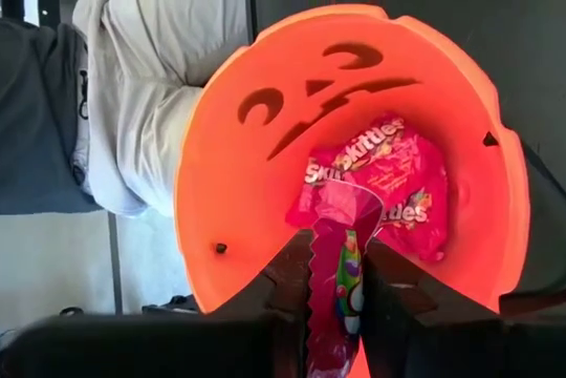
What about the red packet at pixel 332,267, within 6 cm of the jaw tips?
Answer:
yes
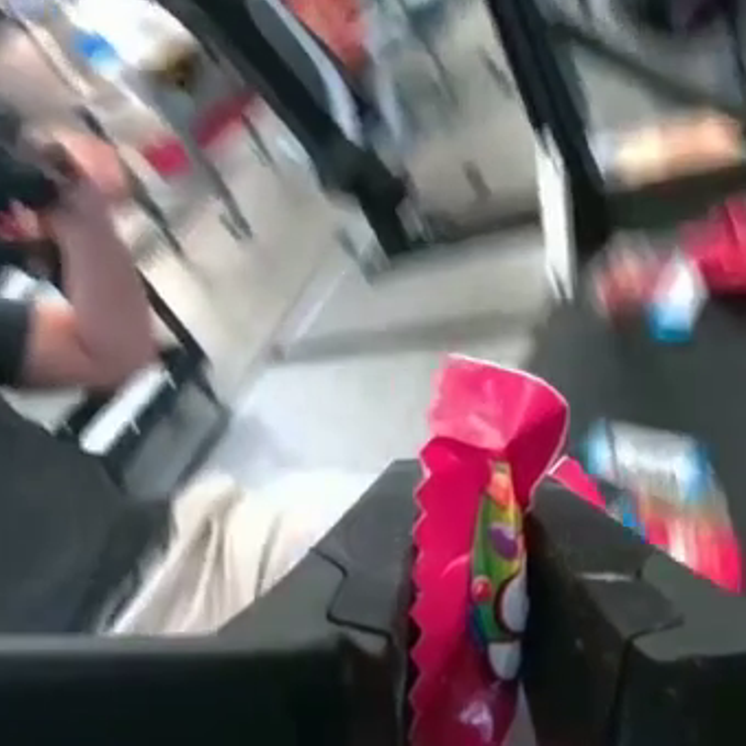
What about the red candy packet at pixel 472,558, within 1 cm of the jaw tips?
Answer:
no
